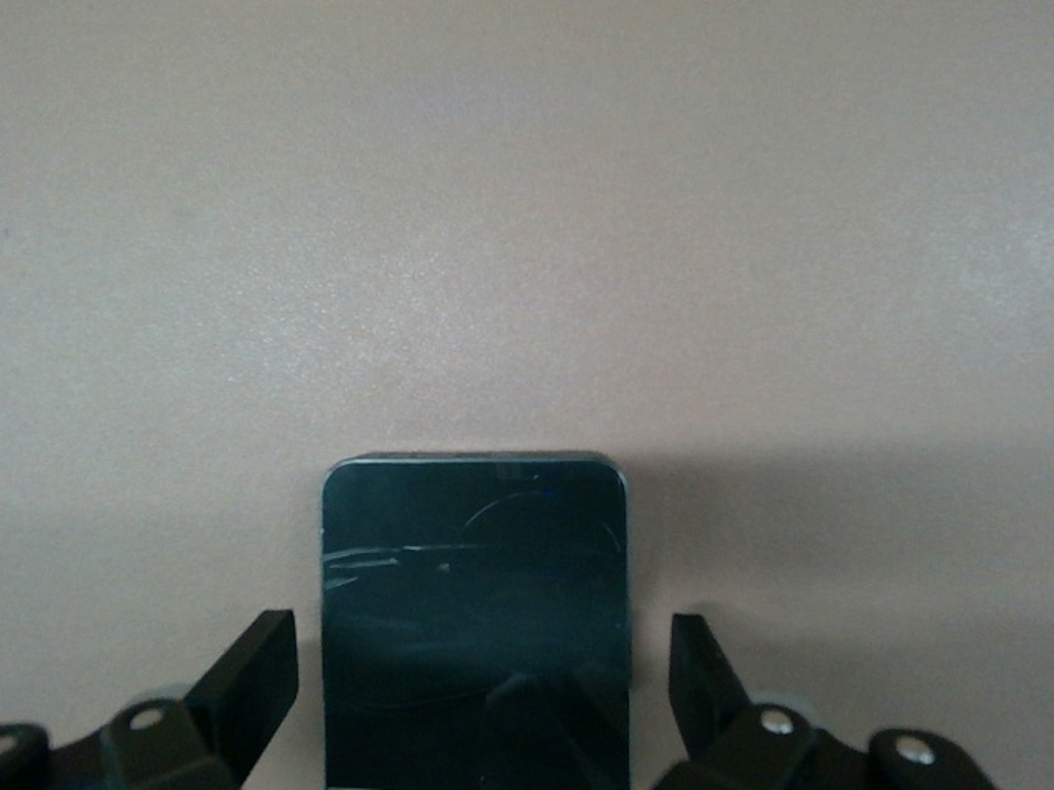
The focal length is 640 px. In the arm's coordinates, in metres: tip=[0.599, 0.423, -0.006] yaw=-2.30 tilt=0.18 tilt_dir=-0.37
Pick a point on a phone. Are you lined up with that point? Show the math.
Phone: pixel (478, 585)
Spot straight below the gripper: (489, 629)
Offset right in the picture: about 0.000 m
Offset up in the picture: about 0.016 m
Picture right, in the arm's axes = (cos(yaw), sin(yaw)) = (cos(-2.30), sin(-2.30)) = (-0.666, -0.746)
Picture up, in the arm's axes = (-sin(yaw), cos(yaw)) = (0.746, -0.666)
Move = offset right * picture right + offset up * picture up = 0.000 * (-0.666, -0.746) + 0.016 * (0.746, -0.666) = (0.012, -0.011) m
New position = tip + move = (0.599, 0.423) + (0.012, -0.011) = (0.611, 0.412) m
Length of the move = sqrt(0.012^2 + (-0.011)^2) = 0.016 m
Lined up (within 0.02 m)? 0.016 < 0.02, so yes
